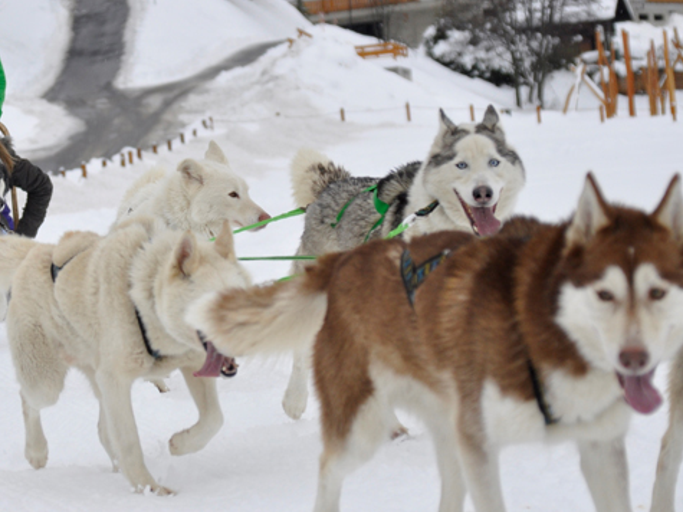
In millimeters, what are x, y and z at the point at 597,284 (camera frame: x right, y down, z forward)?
(578, 64, 2014)

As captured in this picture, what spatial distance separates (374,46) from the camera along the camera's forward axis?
36873 millimetres

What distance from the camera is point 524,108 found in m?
34.3

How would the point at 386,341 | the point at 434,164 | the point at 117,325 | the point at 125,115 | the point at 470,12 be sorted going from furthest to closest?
the point at 470,12 → the point at 125,115 → the point at 434,164 → the point at 117,325 → the point at 386,341

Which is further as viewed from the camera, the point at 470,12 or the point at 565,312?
the point at 470,12

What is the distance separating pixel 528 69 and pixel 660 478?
113 ft

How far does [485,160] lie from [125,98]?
85.5 feet

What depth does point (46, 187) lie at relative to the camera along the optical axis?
6473mm

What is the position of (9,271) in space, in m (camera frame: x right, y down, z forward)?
(-1.72, 0.08, 4.43)

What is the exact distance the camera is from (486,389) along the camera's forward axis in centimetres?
221

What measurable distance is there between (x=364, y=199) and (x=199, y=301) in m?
2.57

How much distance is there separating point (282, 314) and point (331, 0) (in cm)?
4519

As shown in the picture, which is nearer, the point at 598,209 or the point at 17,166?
the point at 598,209

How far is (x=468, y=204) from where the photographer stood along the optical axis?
4.68m

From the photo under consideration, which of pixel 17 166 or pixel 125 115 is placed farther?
pixel 125 115

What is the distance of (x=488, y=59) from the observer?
121 feet

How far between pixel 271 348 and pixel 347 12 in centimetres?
4466

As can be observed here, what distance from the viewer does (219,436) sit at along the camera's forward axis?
14.6 ft

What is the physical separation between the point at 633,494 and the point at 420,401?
119 cm

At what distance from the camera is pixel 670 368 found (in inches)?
123

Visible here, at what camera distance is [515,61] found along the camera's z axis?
3512cm

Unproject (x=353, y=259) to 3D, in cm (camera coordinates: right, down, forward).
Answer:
(4, 1, 278)

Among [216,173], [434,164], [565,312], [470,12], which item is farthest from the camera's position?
[470,12]
